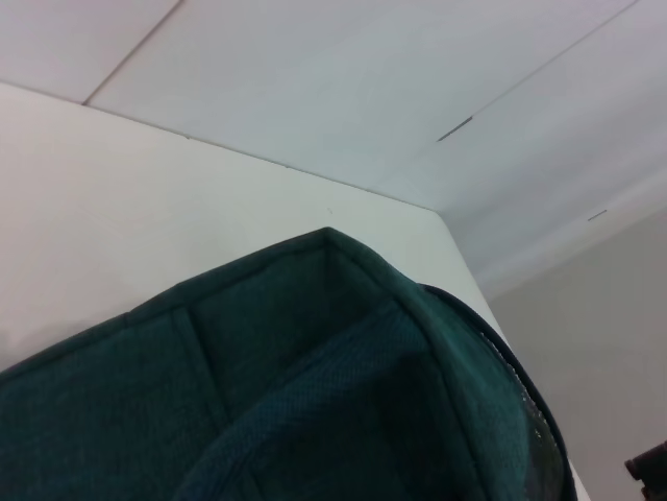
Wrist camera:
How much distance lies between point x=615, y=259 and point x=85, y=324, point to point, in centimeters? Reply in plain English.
In the real scene, point x=615, y=259 and point x=85, y=324 are separated by 158.7 cm, point to point.
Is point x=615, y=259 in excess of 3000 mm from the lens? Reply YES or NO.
NO
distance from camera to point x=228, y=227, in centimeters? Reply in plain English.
The distance between the lens and point x=228, y=227 is 49.9 cm.
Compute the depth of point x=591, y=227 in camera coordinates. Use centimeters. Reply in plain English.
Seen from the camera, point x=591, y=227 lies at a depth of 143.7 cm.
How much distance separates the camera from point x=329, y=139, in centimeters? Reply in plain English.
The z-distance from the camera to point x=329, y=139 is 60.5 cm.
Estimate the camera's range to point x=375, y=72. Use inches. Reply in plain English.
Point x=375, y=72 sits 21.0 in from the camera.
